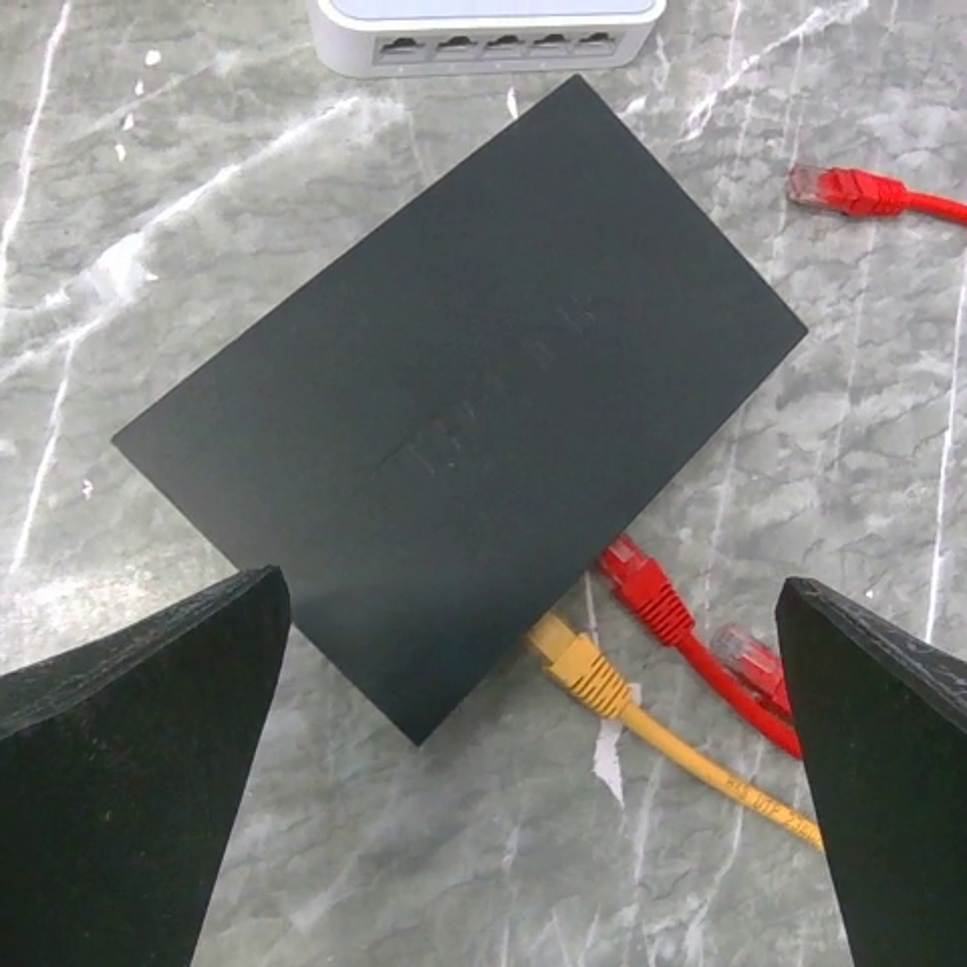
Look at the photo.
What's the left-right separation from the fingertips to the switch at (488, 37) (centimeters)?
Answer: 1.7 cm to the left, roughly.
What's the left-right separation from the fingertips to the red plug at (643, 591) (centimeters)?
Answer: 2.7 cm to the right, roughly.
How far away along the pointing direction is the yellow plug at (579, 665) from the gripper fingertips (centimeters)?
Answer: 2.6 cm.
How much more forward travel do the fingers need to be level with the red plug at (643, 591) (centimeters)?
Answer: Close to 4.5 cm.
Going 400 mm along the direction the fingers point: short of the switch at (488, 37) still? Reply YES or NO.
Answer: NO
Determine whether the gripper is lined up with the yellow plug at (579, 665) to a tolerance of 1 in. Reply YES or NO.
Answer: NO
